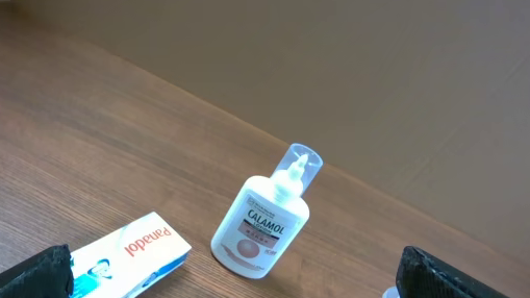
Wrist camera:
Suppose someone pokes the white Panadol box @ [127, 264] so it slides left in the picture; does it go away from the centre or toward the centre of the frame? Away from the centre.
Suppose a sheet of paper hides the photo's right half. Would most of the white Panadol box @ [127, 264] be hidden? No.
